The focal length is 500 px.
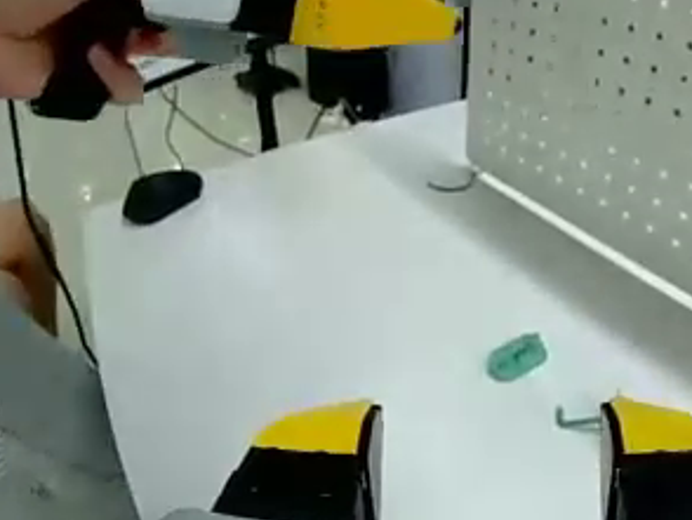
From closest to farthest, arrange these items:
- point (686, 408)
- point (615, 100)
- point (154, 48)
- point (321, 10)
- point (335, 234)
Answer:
point (321, 10)
point (154, 48)
point (686, 408)
point (615, 100)
point (335, 234)

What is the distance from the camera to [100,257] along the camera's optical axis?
0.473 metres

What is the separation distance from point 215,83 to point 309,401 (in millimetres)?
3425

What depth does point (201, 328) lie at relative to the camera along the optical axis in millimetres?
389

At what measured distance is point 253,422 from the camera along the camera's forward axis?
0.315 m

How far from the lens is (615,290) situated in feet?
1.208

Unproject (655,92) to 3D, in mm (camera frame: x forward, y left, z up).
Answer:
(294, -221, 119)

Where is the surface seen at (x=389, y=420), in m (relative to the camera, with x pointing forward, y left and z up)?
(0.307, -0.023, -0.102)

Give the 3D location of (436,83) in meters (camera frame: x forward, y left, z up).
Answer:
(2.325, -0.430, 0.872)

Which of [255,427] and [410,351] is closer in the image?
[255,427]

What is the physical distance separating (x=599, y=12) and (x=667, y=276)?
0.226 meters

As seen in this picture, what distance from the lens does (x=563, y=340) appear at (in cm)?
33.7

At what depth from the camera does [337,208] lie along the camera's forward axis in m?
0.512

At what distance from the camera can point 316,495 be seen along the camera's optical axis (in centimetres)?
7.9

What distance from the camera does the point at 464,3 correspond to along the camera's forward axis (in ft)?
6.464

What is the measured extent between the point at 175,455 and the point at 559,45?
42.9 cm

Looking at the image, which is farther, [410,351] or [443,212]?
[443,212]

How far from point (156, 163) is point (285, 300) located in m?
2.291

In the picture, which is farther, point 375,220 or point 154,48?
point 375,220

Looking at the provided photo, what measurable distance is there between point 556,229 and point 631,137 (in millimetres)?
132

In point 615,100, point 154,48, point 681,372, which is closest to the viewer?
point 154,48

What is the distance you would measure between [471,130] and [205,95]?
3031 mm

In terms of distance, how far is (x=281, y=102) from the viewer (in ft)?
9.993
